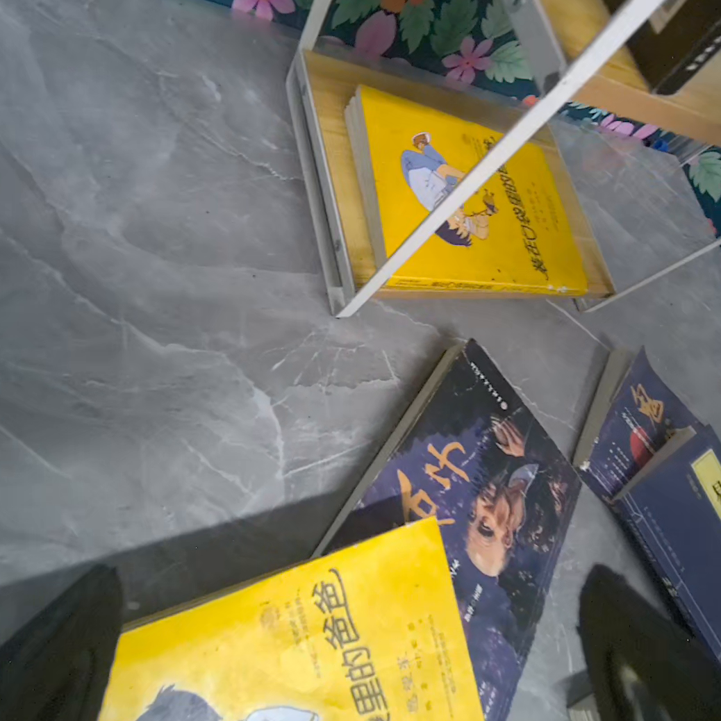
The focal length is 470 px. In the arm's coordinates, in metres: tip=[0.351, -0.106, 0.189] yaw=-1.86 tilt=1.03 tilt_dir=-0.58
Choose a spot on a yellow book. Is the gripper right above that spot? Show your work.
Yellow book: pixel (330, 650)
Where the gripper would land: (208, 602)
Offset right in the image ≈ 0.062 m
Offset up in the image ≈ -0.020 m
Image right, in the arm's axes = (cos(yaw), sin(yaw)) = (cos(-1.86), sin(-1.86)) = (-0.285, -0.958)
Image up, in the arm's axes = (-sin(yaw), cos(yaw)) = (0.958, -0.285)
Move = offset right × image right + offset up × image up = 0.062 × (-0.285, -0.958) + (-0.020) × (0.958, -0.285) = (-0.037, -0.054) m
New position = tip + move = (0.351, -0.106) + (-0.037, -0.054) = (0.314, -0.160) m
Length of the move = √((-0.037)² + (-0.054)²) = 0.065 m
Lined up (within 0.02 m)? 0.065 ≥ 0.02, so no
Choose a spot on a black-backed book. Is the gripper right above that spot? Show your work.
Black-backed book: pixel (469, 465)
Where the gripper would land: (208, 602)
Offset right in the image ≈ 0.168 m
Offset up in the image ≈ 0.075 m
Image right, in the arm's axes = (cos(yaw), sin(yaw)) = (cos(-1.86), sin(-1.86)) = (-0.285, -0.958)
Image up, in the arm's axes = (-sin(yaw), cos(yaw)) = (0.958, -0.285)
Move = offset right × image right + offset up × image up = 0.168 × (-0.285, -0.958) + 0.075 × (0.958, -0.285) = (0.024, -0.182) m
New position = tip + move = (0.351, -0.106) + (0.024, -0.182) = (0.375, -0.288) m
Length of the move = √(0.024² + (-0.182)²) = 0.184 m
Lined up (within 0.02 m)? 0.184 ≥ 0.02, so no
